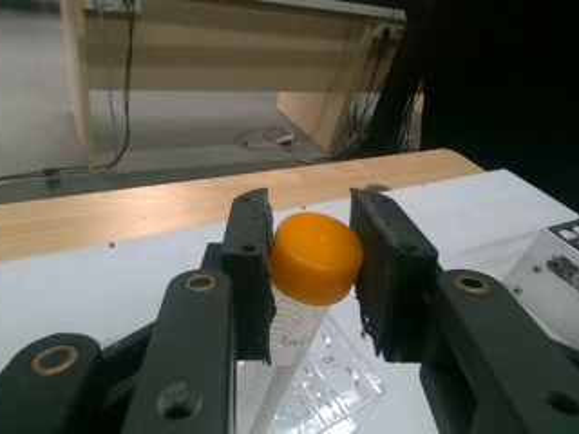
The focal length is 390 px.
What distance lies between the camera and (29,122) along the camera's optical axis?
1.71 metres

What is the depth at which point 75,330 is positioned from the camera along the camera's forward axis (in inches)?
10.11

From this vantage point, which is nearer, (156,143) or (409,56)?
(409,56)

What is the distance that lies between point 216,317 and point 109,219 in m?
0.35

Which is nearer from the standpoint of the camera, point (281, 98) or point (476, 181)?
point (476, 181)

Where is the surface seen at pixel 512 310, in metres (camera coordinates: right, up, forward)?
(0.036, -0.015, 0.065)

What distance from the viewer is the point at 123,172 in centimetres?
154.7

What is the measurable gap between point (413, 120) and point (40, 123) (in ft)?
5.41

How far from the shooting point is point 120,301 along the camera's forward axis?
0.28 m

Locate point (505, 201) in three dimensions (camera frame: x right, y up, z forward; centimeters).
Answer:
(29.6, 2.1, 55.3)

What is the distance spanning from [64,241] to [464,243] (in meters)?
0.41

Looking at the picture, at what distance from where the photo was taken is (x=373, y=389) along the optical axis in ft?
0.64

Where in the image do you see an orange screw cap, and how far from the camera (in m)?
[315,259], 0.093 m

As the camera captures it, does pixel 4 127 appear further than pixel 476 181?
Yes

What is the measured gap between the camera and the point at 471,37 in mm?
1301

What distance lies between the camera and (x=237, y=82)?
1.57m

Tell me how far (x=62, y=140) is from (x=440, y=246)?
5.636 feet

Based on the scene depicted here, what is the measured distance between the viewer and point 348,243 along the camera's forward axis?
10.0cm
